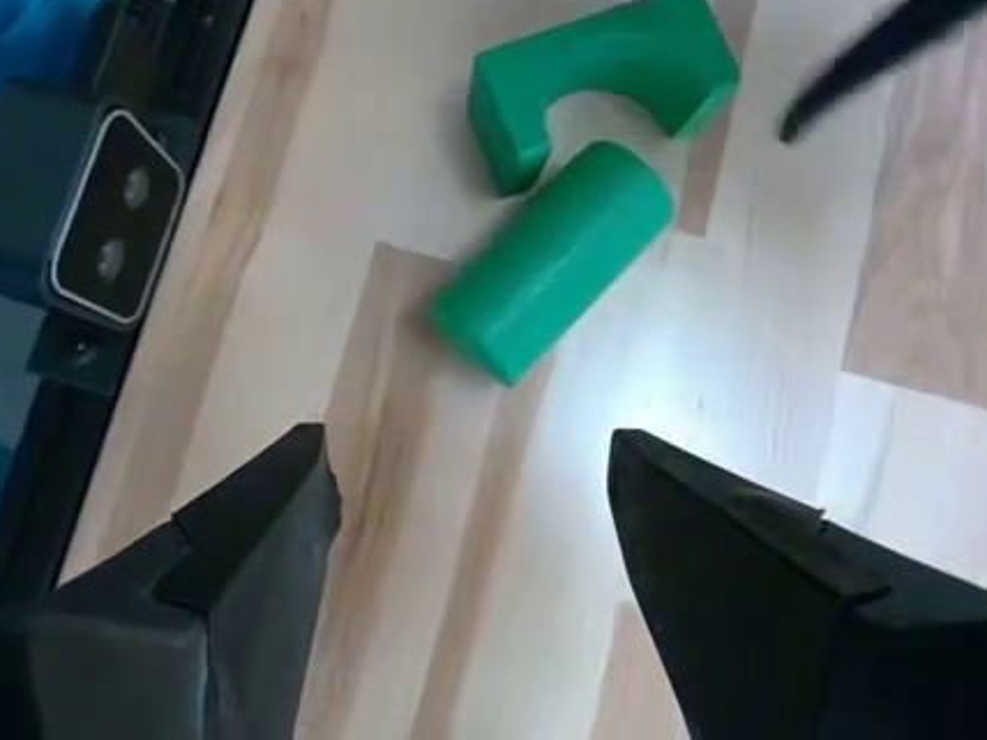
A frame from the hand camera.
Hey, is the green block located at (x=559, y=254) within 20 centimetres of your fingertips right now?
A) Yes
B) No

A

